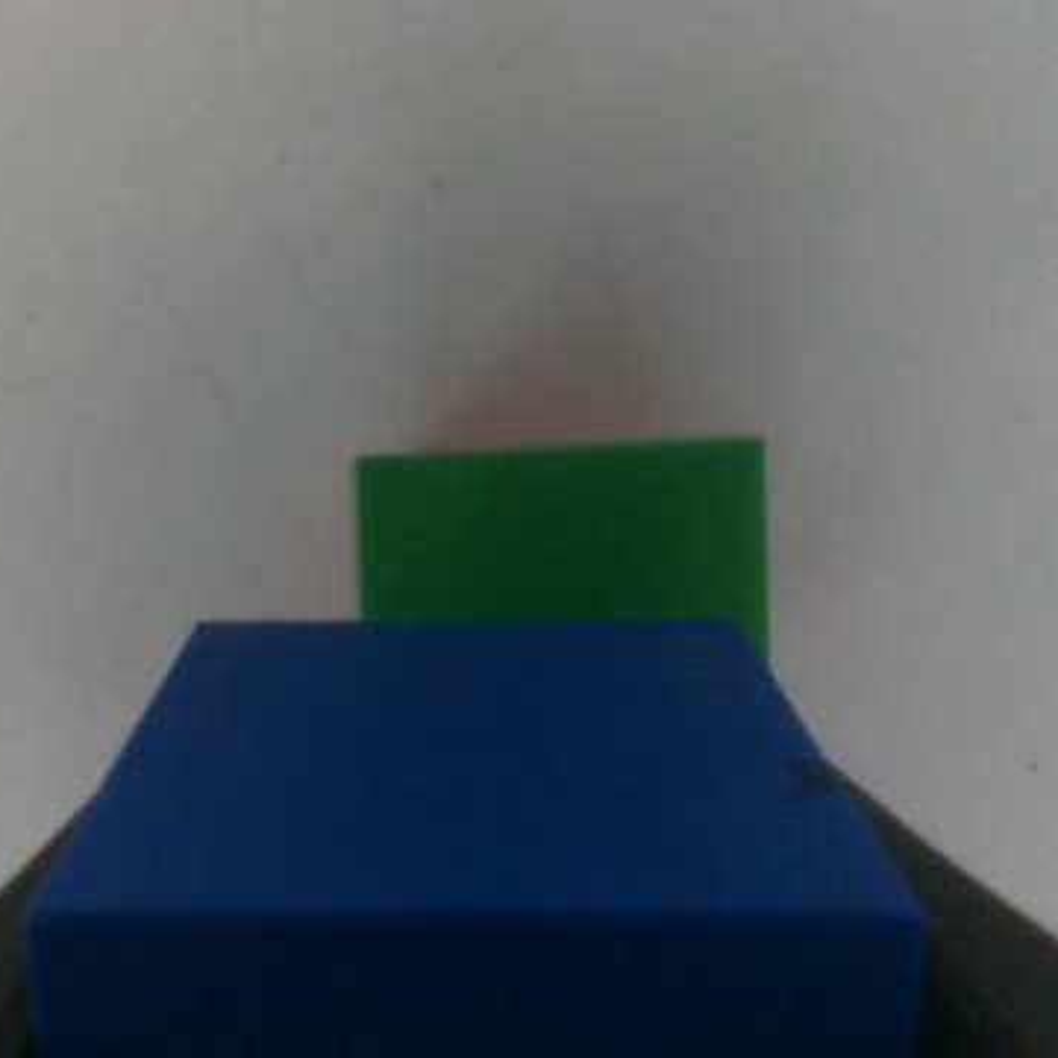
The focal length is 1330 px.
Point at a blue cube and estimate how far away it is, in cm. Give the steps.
Location: (483, 833)
Edges: (69, 839), (877, 839)
Apparent size = 877 - 69 = 808 px
Actual size ~ 6.1 cm
Depth = focal length * actual size / apparent size = 1330 * 6.1 / 808 = 10.0 cm
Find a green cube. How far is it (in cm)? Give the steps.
Location: (565, 530)
Edges: (357, 548), (765, 548)
Apparent size = 765 - 357 = 408 px
Actual size ~ 5.2 cm
Depth = focal length * actual size / apparent size = 1330 * 5.2 / 408 = 17.0 cm
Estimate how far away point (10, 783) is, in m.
0.265
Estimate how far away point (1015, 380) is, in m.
0.256
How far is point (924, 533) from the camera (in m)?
0.258
